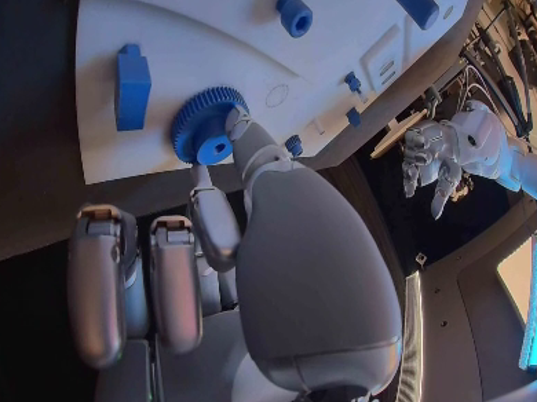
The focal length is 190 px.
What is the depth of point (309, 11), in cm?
6.1
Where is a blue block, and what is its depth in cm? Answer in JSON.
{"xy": [132, 87], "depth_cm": 5.5}
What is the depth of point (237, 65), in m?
0.103
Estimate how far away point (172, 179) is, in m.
0.183
